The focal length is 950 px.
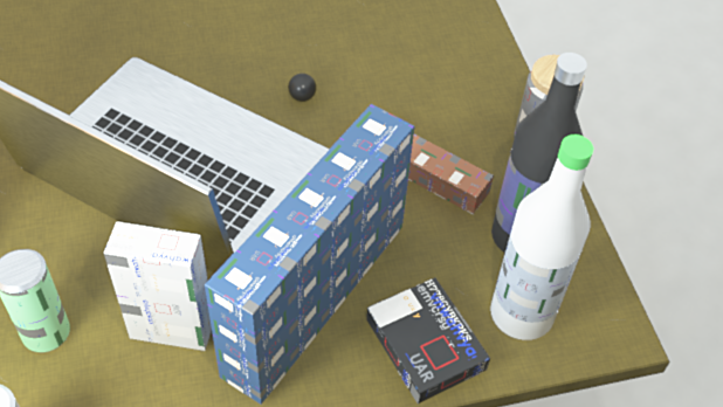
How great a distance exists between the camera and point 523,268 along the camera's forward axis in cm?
100.6

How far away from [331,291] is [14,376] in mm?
359

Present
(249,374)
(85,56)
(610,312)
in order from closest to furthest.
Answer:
(249,374) < (610,312) < (85,56)

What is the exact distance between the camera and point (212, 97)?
1.303m

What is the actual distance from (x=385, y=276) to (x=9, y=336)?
0.435 m

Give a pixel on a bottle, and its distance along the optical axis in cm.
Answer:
[544,247], 96.2 cm

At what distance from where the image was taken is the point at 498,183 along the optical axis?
1248 mm

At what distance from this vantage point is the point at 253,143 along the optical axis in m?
1.257

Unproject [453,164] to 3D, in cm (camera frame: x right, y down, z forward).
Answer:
(11.8, -5.0, 121.6)

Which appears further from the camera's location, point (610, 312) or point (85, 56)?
point (85, 56)

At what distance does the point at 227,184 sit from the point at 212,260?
0.451ft

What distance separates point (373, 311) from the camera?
1090 mm

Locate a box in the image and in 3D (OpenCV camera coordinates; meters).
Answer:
(160, 284), at (-0.206, 0.083, 0.983)

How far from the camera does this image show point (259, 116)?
128.6cm

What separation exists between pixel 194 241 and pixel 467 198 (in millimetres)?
384

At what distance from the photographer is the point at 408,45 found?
1.399 metres

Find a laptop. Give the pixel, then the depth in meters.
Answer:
[165,132], 1.262 meters

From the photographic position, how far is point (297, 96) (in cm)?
129.8

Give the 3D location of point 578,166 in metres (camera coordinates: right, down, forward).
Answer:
(0.204, -0.035, 0.891)
